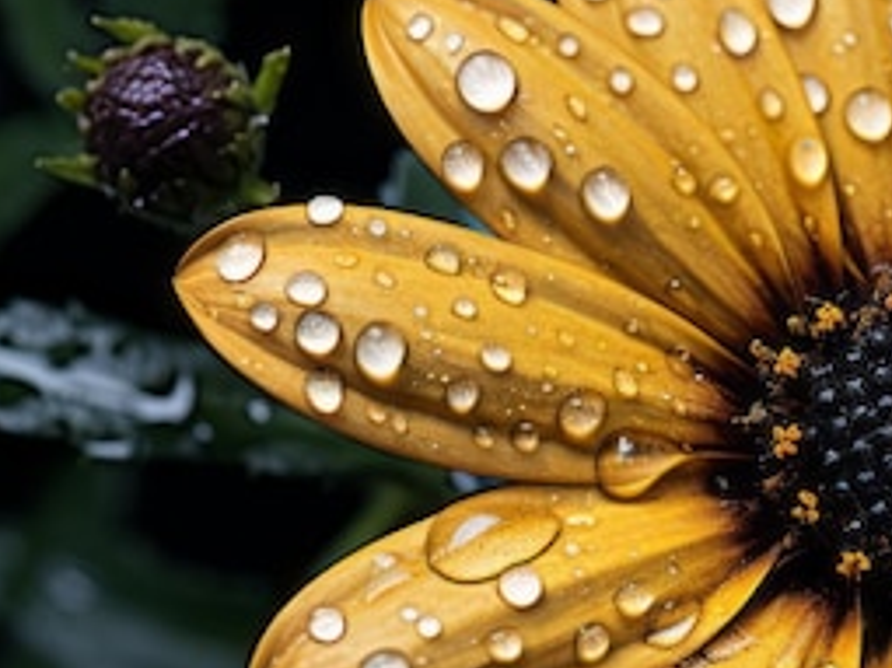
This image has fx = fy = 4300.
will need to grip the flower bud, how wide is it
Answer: 1.1 cm
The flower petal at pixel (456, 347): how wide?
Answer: 1.0 cm
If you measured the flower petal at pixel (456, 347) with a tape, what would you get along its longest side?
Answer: 2.5 cm
